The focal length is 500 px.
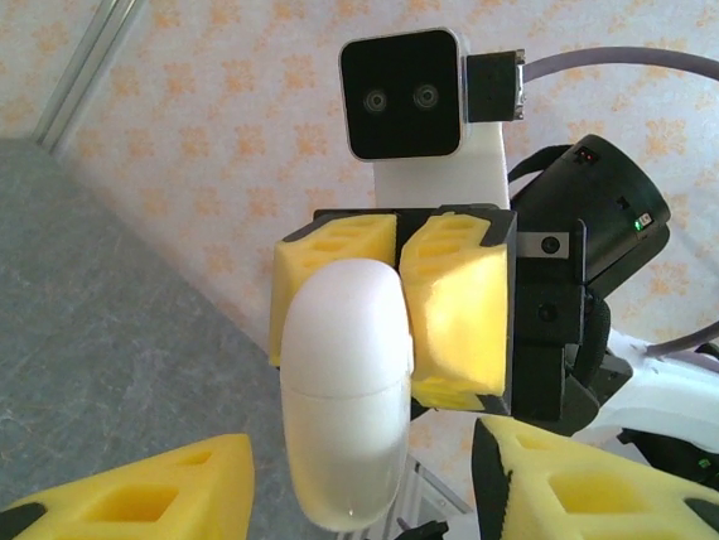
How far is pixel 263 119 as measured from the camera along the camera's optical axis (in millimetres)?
726

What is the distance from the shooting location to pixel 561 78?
631mm

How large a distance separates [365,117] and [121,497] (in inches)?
5.46

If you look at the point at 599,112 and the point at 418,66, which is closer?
the point at 418,66

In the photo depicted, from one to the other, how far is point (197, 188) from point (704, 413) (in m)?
0.694

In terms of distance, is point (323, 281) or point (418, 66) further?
point (418, 66)

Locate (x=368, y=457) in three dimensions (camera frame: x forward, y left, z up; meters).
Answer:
(0.081, -0.002, -0.030)

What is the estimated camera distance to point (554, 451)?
3.06 inches

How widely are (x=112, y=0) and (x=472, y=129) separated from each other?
735mm

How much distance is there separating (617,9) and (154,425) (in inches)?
28.56

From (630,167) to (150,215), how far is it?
74.8cm

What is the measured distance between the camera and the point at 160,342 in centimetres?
62.7

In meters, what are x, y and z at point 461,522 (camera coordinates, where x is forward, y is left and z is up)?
(0.468, -0.095, -0.237)

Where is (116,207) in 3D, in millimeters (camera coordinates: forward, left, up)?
(815, 404, 104)

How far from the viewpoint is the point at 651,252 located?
251 millimetres

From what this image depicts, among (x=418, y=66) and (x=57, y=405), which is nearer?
(x=418, y=66)

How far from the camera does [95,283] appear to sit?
0.624 m

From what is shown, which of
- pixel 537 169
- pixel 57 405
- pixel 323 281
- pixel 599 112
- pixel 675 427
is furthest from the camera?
pixel 599 112

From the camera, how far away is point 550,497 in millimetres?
65

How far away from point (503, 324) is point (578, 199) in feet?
0.458

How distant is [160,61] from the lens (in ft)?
2.408

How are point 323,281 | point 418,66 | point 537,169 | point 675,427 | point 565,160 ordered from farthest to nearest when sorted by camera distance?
point 675,427, point 537,169, point 565,160, point 418,66, point 323,281

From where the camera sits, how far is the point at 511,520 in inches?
2.77
